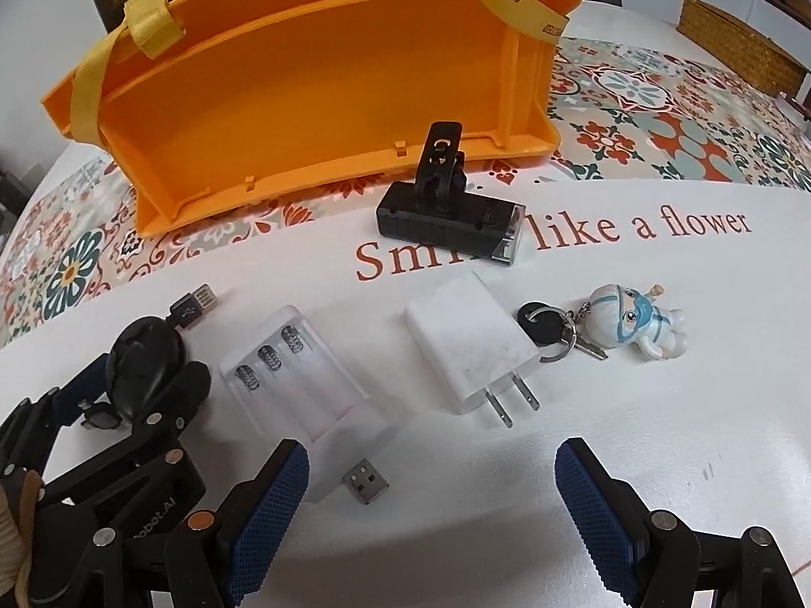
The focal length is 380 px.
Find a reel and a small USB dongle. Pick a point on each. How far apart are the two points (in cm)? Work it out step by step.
Reel: at (143, 364), depth ≈ 14.3 cm
Small USB dongle: at (365, 480), depth ≈ 13.8 cm
Offset in the image plane ≈ 12.3 cm
Depth offset = 14.3 - 13.8 = 0.5 cm
Distance = √(offset in the image plane² + depth offset²) = √(12.3² + 0.5²) = 12.3 cm
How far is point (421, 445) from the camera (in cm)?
14.7
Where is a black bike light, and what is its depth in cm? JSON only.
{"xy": [449, 223], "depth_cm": 16.8}
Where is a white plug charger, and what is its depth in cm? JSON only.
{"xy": [474, 345], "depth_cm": 14.0}
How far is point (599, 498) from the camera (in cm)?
8.1
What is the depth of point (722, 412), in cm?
14.2
